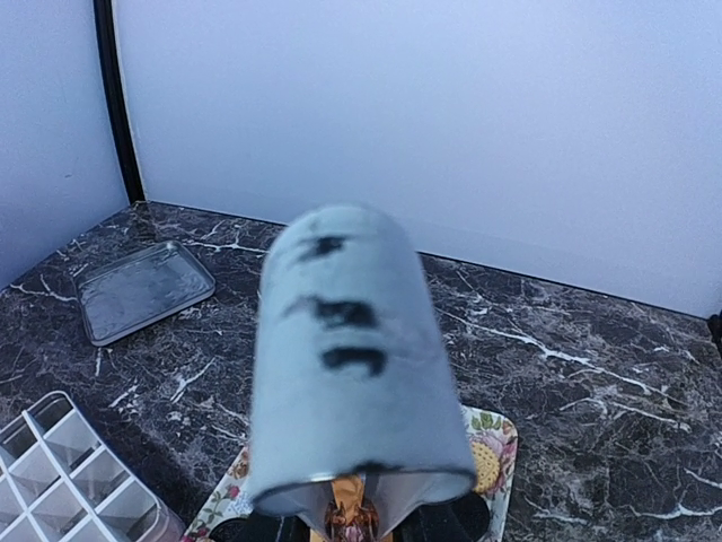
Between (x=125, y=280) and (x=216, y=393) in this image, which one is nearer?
(x=216, y=393)

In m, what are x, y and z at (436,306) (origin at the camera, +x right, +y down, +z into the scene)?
(0.104, 0.043, 0.464)

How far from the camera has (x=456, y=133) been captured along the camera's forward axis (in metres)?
0.485

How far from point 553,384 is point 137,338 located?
0.474 metres

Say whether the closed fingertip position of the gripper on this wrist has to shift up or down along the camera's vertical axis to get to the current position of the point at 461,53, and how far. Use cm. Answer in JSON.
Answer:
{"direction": "up", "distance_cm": 32.9}

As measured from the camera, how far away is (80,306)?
0.453m

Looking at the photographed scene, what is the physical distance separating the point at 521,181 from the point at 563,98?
0.128 meters

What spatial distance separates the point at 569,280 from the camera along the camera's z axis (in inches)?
20.47

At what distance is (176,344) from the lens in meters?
0.408

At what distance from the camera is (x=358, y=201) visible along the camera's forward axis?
600 millimetres

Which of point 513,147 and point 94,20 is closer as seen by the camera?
point 513,147

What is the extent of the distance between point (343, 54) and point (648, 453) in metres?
0.603

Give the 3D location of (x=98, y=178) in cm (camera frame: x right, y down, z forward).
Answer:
(-54.8, -20.1, 70.2)

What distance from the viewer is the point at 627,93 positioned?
359 mm

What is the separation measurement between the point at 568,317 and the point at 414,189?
0.920 feet

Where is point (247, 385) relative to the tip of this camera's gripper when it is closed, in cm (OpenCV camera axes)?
(-10.2, 6.1, 26.9)

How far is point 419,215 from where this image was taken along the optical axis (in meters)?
0.570

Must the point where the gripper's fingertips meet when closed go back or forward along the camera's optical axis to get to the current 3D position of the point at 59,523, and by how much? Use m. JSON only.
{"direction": "forward", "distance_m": 0.101}

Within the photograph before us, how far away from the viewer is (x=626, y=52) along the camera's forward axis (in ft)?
1.096

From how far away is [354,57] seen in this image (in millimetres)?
481

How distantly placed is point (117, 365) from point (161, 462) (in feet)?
1.229

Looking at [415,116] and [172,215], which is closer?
[415,116]

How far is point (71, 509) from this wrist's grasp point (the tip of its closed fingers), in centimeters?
27.3

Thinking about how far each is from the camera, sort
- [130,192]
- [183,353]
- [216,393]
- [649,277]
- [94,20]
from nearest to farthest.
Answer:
1. [216,393]
2. [183,353]
3. [649,277]
4. [94,20]
5. [130,192]

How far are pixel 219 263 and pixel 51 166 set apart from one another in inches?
17.56

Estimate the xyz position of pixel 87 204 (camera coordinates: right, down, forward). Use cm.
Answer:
(-56.5, -14.3, 69.0)

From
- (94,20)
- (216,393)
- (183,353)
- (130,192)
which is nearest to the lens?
(216,393)
